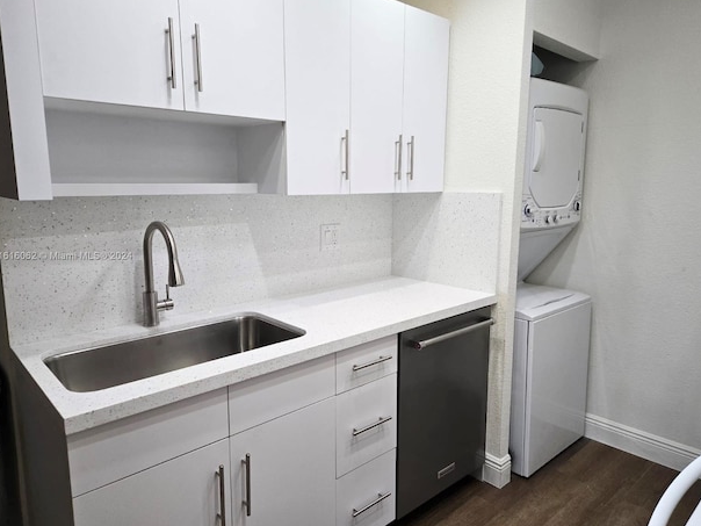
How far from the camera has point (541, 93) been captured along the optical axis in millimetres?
2177

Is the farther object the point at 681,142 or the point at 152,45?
the point at 681,142

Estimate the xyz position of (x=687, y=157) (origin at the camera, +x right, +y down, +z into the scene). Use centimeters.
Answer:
(157, -49, 226)

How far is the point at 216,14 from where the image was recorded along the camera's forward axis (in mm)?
1444

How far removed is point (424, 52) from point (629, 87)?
1.14m

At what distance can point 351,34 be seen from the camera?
1804 mm

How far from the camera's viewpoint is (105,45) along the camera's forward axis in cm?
127

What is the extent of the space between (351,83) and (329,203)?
0.60 m

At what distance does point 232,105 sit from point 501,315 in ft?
4.65

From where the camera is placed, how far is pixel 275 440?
1452 millimetres

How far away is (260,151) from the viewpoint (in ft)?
5.91

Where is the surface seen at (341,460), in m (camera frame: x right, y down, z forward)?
(-0.03, 0.66, 1.65)

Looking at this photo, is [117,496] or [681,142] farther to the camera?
[681,142]

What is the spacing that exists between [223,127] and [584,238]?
1.96 metres

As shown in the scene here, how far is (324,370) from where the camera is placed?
5.11 ft

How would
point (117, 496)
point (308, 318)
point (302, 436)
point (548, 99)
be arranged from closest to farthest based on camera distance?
point (117, 496), point (302, 436), point (308, 318), point (548, 99)

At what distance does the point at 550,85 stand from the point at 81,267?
206 centimetres

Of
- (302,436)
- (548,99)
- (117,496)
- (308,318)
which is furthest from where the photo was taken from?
(548,99)

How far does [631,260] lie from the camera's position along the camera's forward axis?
8.17 ft

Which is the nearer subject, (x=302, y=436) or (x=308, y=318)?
(x=302, y=436)

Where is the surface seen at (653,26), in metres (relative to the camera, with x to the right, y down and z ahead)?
(1.45, -1.13, 2.31)

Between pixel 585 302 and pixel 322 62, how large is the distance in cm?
180

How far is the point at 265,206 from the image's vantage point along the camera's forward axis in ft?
6.67
